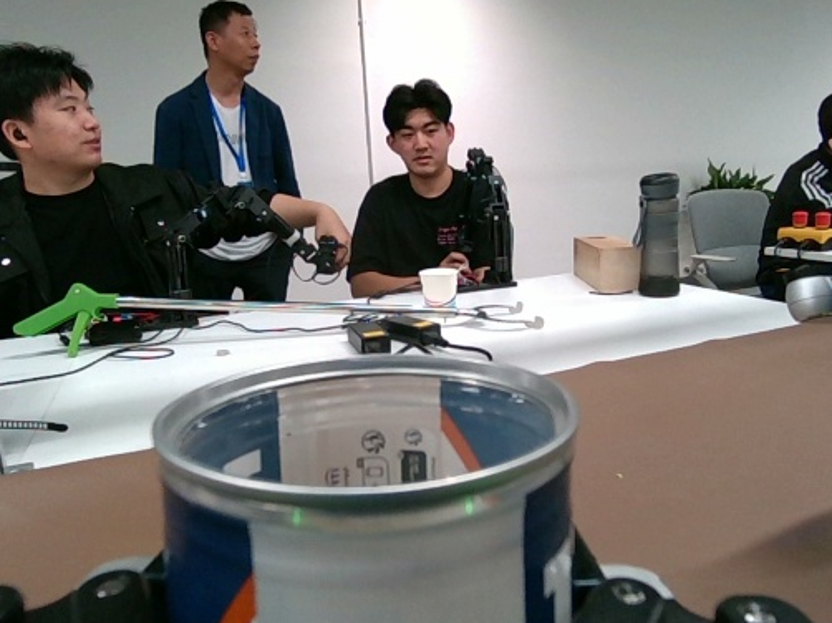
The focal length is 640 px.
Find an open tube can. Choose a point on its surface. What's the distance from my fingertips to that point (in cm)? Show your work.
Where the fingertips would meet: pixel (388, 544), depth ≈ 16.4 cm
Open tube can: pixel (367, 536), depth ≈ 9.0 cm
Forward = object depth - fingertip depth = 9.0 - 16.4 = -7.4 cm
Right of the fingertips ≈ 0.2 cm
Down from the fingertips ≈ -2.9 cm
Distance = sqrt(forward^2 + right^2 + down^2) = sqrt((-7.4)^2 + 0.2^2 + (-2.9)^2) = 8.0 cm
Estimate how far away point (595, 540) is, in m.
0.439
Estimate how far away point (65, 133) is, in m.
1.280
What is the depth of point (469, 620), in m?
0.095
